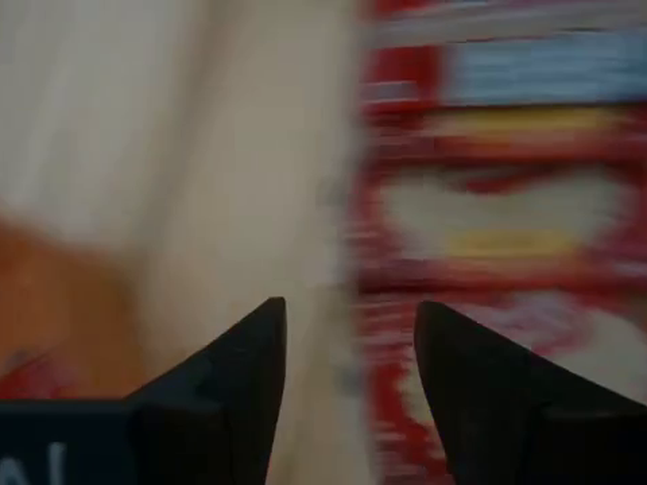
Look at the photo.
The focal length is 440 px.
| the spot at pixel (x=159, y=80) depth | 30.3 cm |
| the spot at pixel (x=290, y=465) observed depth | 23.8 cm |
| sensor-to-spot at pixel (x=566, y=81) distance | 21.4 cm |
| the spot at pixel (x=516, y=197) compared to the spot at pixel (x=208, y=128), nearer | the spot at pixel (x=516, y=197) |
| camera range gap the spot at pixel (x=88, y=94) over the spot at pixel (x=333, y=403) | 7.1 cm |
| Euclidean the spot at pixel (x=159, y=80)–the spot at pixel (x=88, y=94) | 5.6 cm |
